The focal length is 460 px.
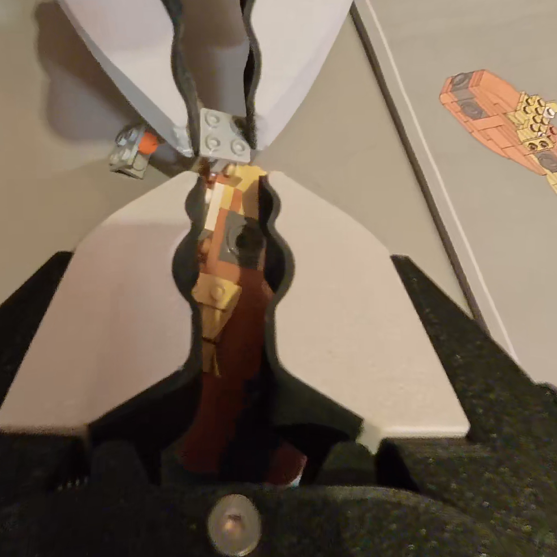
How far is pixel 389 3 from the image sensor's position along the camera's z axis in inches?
7.34

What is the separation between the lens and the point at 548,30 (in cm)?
19.5

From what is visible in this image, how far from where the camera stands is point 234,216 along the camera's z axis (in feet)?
0.45

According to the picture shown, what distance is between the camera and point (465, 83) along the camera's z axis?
18.5 centimetres

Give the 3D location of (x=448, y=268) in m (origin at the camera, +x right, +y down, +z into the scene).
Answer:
(0.060, -0.006, 0.174)

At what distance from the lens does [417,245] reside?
0.17 meters

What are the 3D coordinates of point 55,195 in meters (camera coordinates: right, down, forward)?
(-0.082, -0.032, 0.157)

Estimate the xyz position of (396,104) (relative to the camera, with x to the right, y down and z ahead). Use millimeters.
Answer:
(46, -71, 178)

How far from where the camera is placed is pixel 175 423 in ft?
0.25

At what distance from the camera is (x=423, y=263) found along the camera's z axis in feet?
0.57

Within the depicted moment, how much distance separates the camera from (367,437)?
2.69 inches

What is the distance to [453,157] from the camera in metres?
0.18
